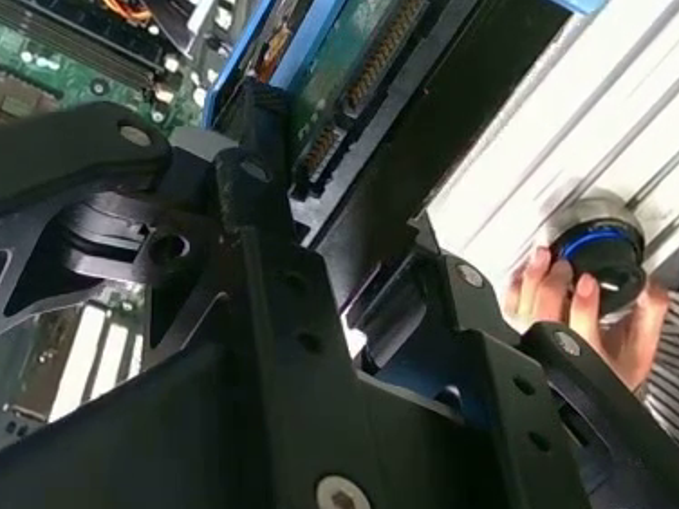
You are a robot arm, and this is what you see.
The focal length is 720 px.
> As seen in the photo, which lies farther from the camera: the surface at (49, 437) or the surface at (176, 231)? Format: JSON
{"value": "surface at (176, 231)"}
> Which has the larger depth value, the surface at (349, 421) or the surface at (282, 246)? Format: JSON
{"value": "surface at (282, 246)"}
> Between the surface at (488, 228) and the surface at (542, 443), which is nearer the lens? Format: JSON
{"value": "surface at (542, 443)"}
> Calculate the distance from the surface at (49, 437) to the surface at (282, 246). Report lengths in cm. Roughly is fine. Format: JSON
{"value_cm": 4}
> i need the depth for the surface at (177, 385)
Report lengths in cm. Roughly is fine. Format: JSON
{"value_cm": 8}
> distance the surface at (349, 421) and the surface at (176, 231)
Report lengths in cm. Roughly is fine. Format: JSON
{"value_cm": 5}
